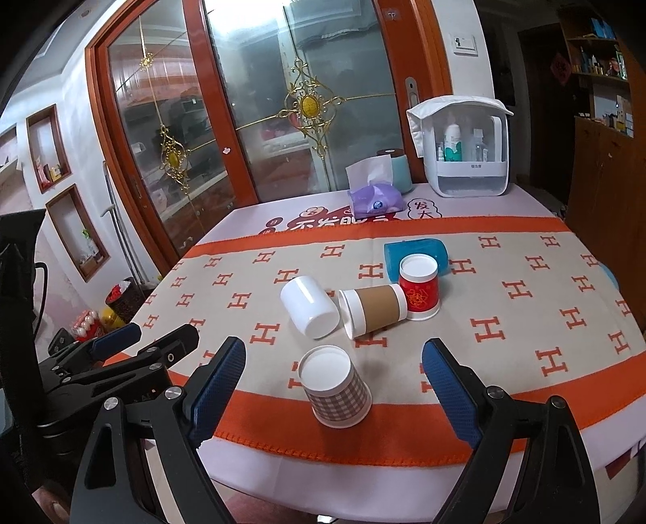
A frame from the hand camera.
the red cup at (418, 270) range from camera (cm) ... 32
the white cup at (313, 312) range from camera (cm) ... 34
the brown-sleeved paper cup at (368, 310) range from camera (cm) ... 32
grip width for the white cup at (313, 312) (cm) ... 6
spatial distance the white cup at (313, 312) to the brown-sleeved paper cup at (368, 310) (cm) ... 8
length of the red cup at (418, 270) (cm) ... 10
